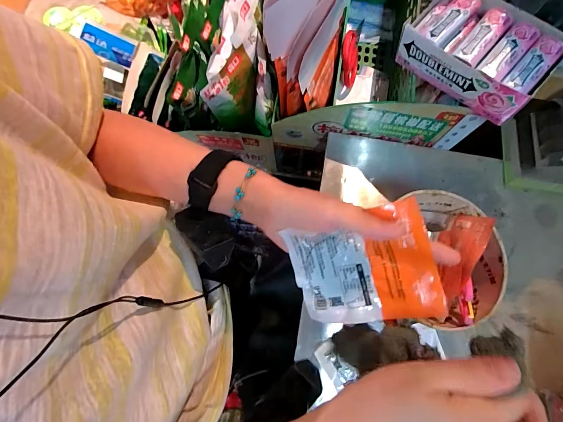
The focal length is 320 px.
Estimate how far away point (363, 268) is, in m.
0.260
